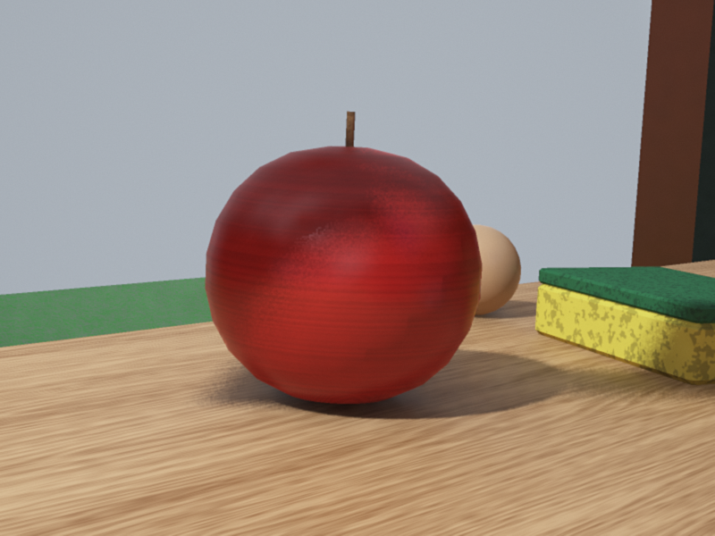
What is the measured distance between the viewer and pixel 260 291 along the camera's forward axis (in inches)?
12.01

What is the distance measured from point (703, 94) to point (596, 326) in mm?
4844

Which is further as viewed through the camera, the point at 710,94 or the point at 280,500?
the point at 710,94

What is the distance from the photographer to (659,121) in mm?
5338

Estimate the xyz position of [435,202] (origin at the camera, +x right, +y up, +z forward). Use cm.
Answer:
(2.1, 1.8, 31.5)

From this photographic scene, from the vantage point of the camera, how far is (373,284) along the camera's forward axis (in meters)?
0.30

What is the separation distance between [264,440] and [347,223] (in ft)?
0.20

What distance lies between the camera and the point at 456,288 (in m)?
0.31

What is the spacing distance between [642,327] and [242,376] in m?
0.14

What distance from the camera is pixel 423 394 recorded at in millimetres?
353

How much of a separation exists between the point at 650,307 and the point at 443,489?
0.17 metres

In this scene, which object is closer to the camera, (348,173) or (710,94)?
(348,173)

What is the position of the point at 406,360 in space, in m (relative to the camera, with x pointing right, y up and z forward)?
(0.013, -0.025, 0.311)

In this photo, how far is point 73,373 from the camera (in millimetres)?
358

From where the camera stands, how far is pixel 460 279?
314 mm

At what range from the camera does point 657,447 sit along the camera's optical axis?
0.30m

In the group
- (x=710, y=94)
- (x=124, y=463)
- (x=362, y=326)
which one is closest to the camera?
(x=124, y=463)
